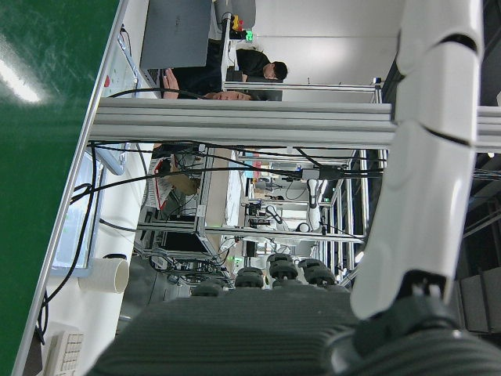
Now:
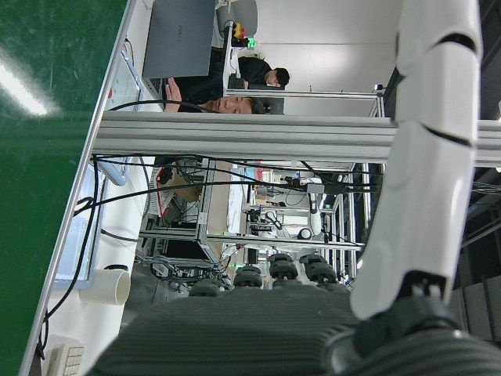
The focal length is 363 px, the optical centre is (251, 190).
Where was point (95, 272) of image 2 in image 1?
[94, 260]
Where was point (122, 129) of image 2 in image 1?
[119, 116]
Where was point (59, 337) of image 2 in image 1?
[59, 324]
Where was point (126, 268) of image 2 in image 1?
[125, 257]
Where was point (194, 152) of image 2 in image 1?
[191, 138]
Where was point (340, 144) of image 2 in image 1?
[335, 130]
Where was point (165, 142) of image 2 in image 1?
[162, 129]
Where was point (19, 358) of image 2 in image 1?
[20, 332]
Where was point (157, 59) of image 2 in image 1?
[155, 50]
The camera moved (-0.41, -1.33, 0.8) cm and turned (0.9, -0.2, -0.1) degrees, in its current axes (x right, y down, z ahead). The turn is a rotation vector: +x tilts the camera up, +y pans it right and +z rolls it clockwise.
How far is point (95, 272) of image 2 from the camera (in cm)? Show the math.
In image 1: (94, 260)
Lens distortion: small
Corrected for the turn = (94, 260) rotated by (-0.9, 0.2, 0.1) degrees = (95, 266)
Disparity in y = 266 − 272 = -6 px, too small to triangulate
Estimated depth ≈ 88.8 cm
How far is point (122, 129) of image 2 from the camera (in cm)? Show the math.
In image 1: (119, 116)
Lens distortion: small
Corrected for the turn = (119, 116) rotated by (-0.9, 0.2, 0.1) degrees = (121, 122)
Disparity in y = 122 − 129 = -7 px, too small to triangulate
Estimated depth ≈ 54.3 cm
